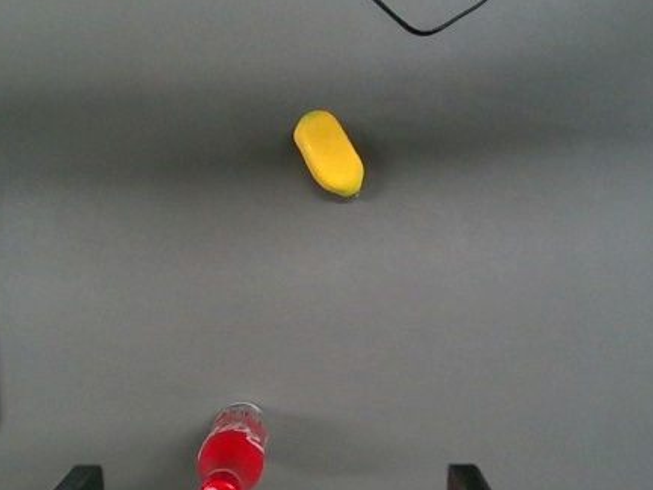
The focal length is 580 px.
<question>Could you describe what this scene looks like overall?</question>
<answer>A plain grey surface holds a yellow, mango-like object near the top and a small red bottle with white lettering near the bottom edge. A thin black cable dips into view at the top, and the dark tips of the gripper show at the bottom. Soft shadows fall across the surface.</answer>
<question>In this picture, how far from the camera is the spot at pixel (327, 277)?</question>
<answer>57.3 cm</answer>
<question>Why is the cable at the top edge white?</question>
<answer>It isn't white; the cable is black.</answer>
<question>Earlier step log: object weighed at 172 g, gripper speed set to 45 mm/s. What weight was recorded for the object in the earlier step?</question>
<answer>The recorded weight was 172 g.</answer>
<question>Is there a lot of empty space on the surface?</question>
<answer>Yes, most of it is bare.</answer>
